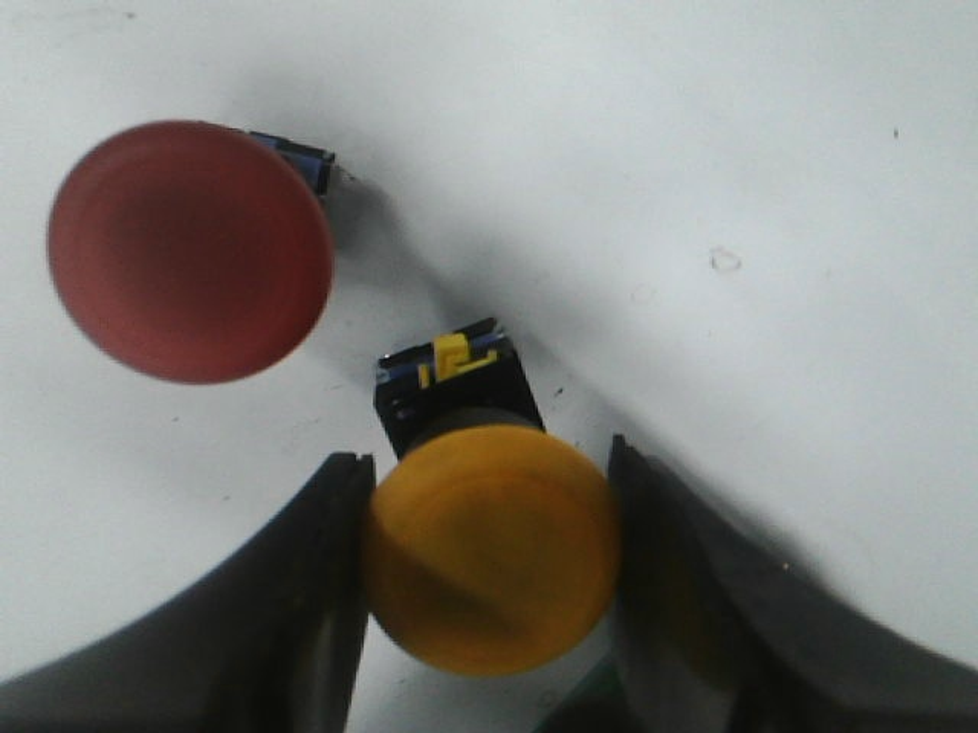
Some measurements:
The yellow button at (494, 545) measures 1.4 in across.
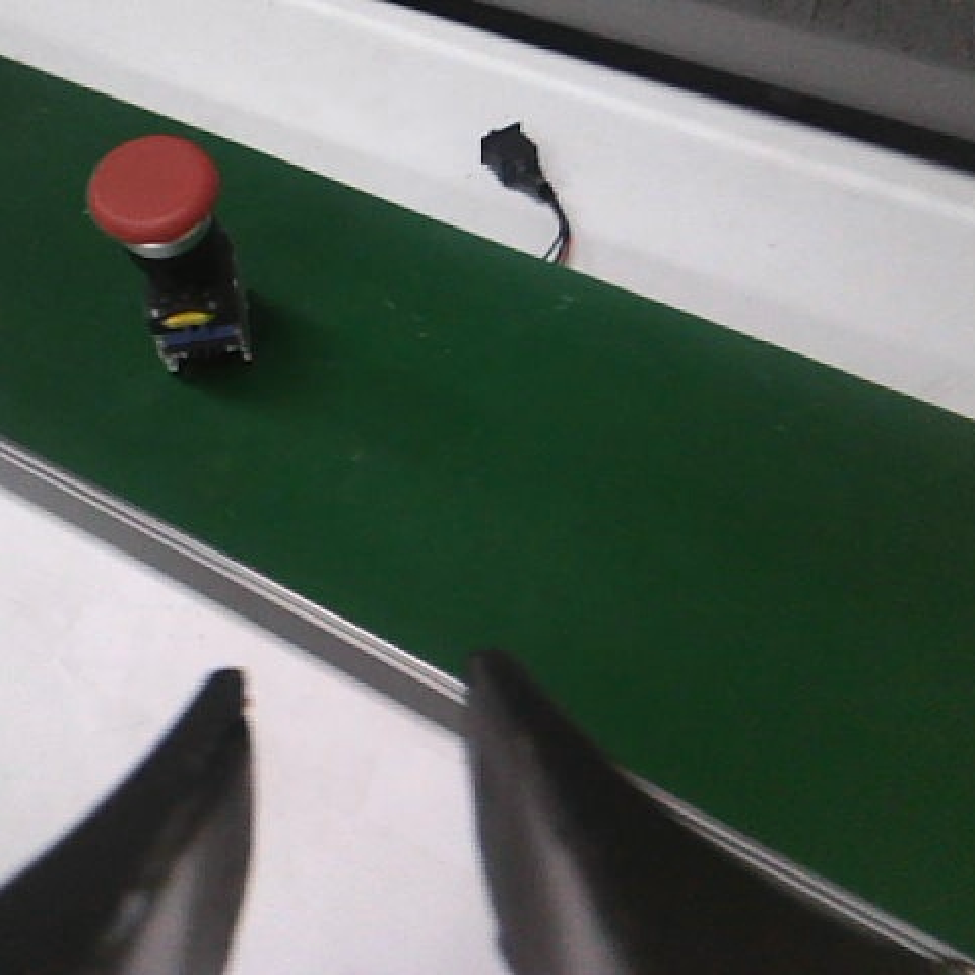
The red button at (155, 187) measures 1.3 in across.
